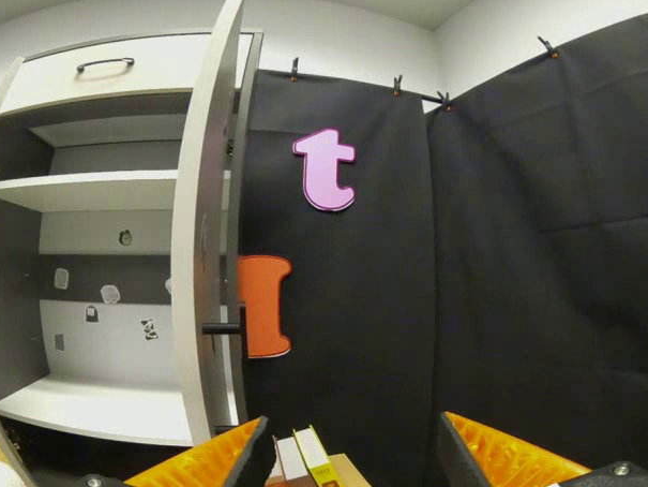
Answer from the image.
- depth at the spot at pixel (164, 311) (cm): 54.2
- the spot at pixel (509, 182) camera depth (cm): 66.8
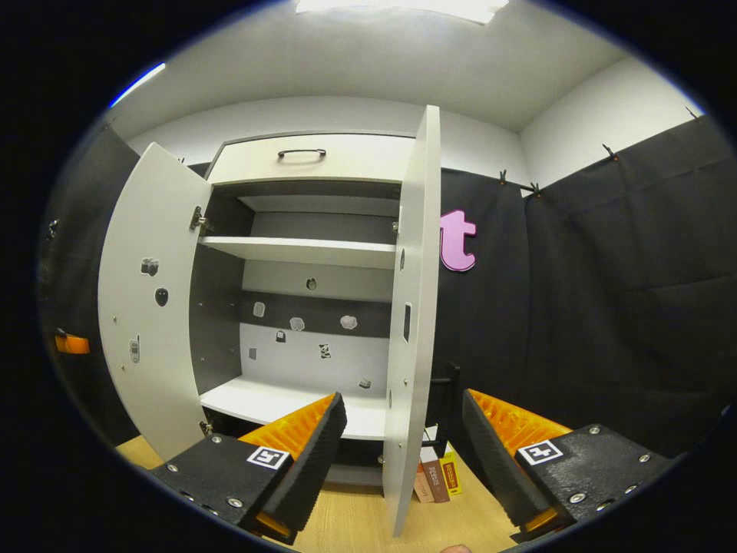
- depth at the black handle seen at (302, 152) (cm): 38.2
- the spot at pixel (206, 337) camera depth (cm): 42.6
